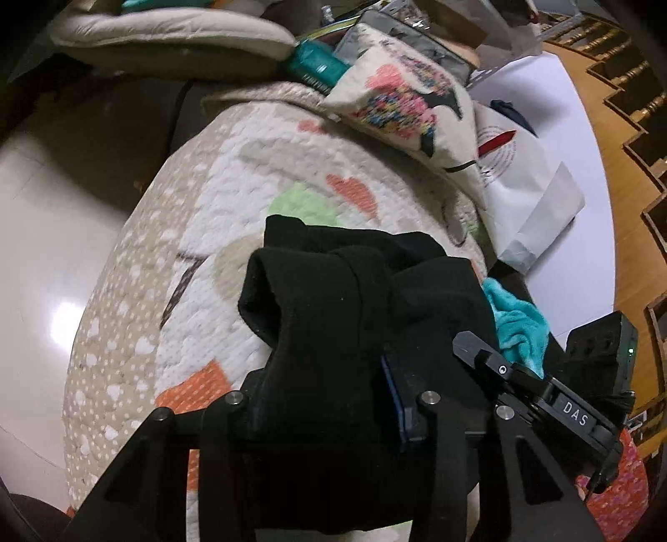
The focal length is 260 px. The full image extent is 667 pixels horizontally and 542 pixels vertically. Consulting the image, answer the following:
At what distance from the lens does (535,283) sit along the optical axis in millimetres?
631

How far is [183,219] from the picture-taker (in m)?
0.189

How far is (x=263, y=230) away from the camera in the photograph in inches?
8.70

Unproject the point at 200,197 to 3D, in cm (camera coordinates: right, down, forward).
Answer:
(-12.1, -7.6, 20.5)

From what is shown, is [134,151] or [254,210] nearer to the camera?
[254,210]

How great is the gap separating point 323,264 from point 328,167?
0.848ft

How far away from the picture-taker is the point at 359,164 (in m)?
0.379

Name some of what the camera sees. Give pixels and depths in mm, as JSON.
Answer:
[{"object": "pale green heart", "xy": [302, 207], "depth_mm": 268}, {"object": "quilt", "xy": [175, 267], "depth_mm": 167}, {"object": "floral cushion", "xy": [409, 100], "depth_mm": 329}, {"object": "black pants", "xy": [359, 309], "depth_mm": 115}, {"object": "teal cloth", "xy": [517, 325], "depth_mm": 404}]

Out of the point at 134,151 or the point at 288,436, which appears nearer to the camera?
the point at 288,436

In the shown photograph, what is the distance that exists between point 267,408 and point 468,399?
11.5 centimetres

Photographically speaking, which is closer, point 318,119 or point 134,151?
point 318,119

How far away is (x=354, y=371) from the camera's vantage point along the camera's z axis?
10.0 cm

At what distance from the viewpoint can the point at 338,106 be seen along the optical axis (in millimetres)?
315

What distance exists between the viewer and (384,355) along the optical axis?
0.109 meters

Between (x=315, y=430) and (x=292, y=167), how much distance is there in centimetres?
28.4

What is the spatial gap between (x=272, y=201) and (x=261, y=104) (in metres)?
0.211

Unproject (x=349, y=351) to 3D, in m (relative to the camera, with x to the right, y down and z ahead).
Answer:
(0.007, 0.030, 0.104)

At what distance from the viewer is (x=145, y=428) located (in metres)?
0.058
